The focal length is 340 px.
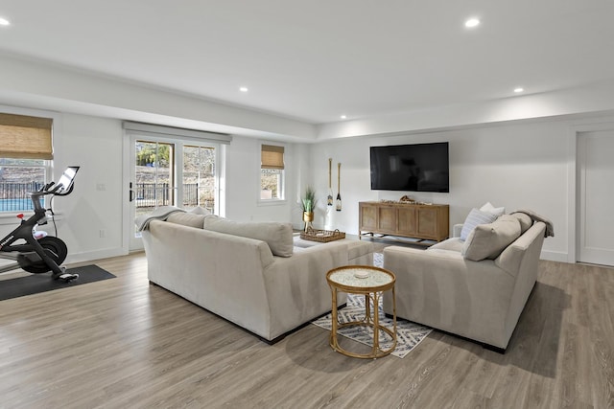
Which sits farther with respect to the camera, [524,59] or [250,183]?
[250,183]

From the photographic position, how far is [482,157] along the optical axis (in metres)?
5.68

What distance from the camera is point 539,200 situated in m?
5.16

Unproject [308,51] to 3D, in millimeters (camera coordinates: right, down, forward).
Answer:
(14, -1458, 3260)

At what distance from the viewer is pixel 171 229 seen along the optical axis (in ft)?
10.9

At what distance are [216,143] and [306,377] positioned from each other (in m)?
5.19

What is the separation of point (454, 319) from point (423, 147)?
13.5 ft

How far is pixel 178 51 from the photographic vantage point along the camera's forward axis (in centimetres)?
324

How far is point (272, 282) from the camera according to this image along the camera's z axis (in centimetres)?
243

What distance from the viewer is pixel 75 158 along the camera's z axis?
15.7 ft

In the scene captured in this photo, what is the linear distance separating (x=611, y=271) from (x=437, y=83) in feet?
11.1

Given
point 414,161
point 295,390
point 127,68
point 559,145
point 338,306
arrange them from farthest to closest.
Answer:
point 414,161 → point 559,145 → point 127,68 → point 338,306 → point 295,390

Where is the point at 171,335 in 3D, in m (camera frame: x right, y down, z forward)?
(-1.04, 1.00, 2.62)

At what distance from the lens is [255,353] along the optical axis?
7.72ft

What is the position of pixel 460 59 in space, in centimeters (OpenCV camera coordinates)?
(153, -145, 343)

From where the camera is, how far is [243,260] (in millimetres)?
2521

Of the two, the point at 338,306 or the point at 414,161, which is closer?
the point at 338,306

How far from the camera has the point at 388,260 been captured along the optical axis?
2.86 m

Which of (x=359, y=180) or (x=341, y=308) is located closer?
(x=341, y=308)

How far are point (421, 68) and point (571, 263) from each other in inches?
143

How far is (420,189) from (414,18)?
13.0 ft

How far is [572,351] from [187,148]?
5.82m

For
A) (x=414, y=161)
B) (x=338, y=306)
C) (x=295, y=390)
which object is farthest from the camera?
(x=414, y=161)
